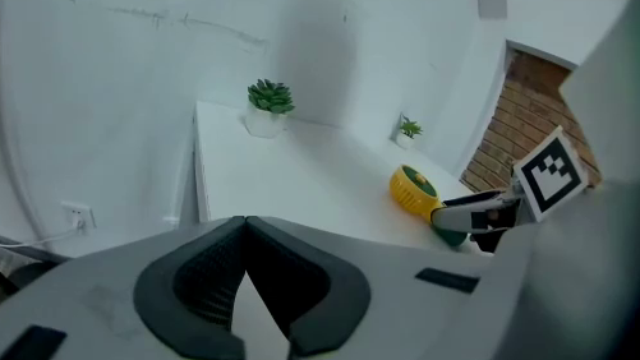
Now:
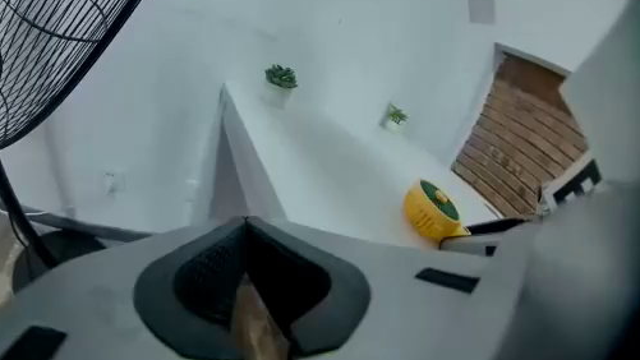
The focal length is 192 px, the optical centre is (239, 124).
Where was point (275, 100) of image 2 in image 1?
[262, 126]
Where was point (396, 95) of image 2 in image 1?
[407, 104]
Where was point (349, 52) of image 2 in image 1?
[356, 58]
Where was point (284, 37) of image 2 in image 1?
[274, 41]
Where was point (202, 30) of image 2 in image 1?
[163, 36]
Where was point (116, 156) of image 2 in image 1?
[80, 191]
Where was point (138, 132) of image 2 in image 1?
[99, 165]
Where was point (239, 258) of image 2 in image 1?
on the gripper
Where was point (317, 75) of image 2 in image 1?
[318, 88]
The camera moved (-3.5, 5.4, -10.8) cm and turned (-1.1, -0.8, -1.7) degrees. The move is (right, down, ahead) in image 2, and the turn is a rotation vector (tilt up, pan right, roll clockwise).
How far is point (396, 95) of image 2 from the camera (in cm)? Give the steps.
Same point in image 1: (407, 104)
Lens distortion: too large to triangulate
Estimated depth ~ 61.9 cm
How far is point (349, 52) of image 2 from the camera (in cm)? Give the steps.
Same point in image 1: (356, 58)
Lens distortion: too large to triangulate
Estimated depth ~ 50.0 cm
